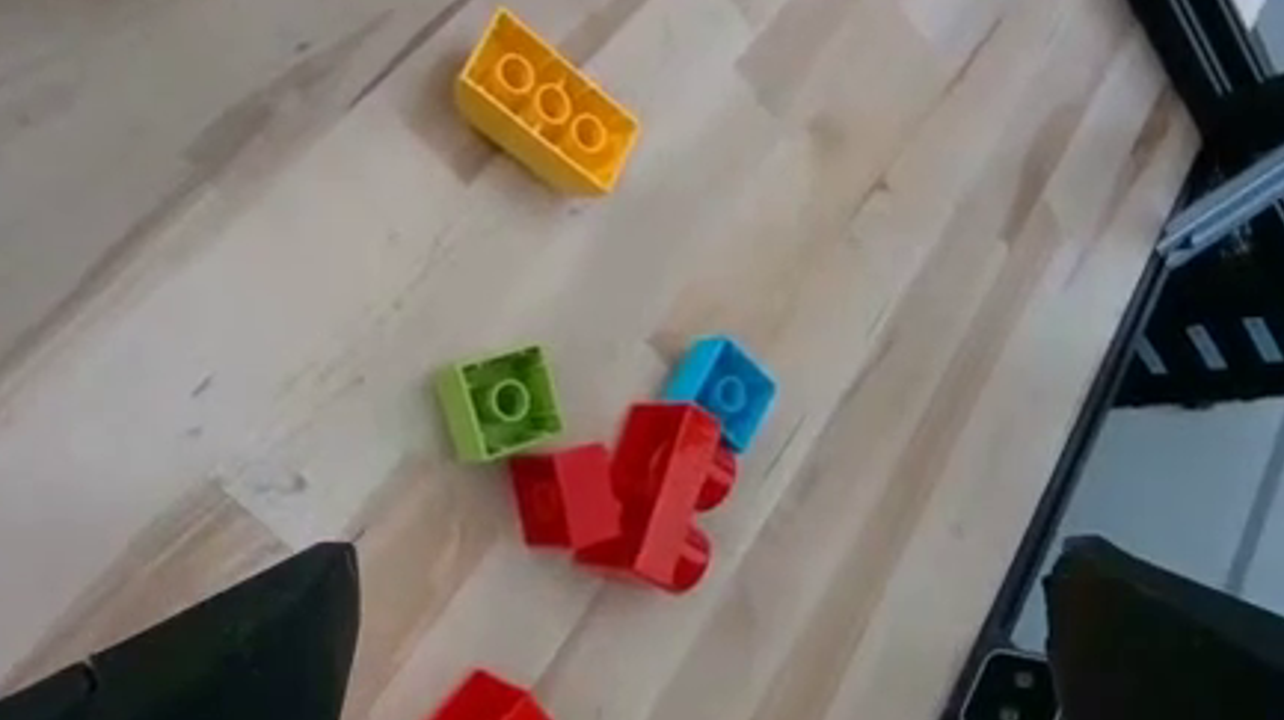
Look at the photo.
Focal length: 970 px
The yellow block located at <532, 105> is approximately 4 centimetres in width.
The maximum extent of the yellow block located at <532, 105> is roughly 6 centimetres.
The actual distance between the yellow block located at <532, 105> and the blue block located at <716, 380> is close to 12 centimetres.
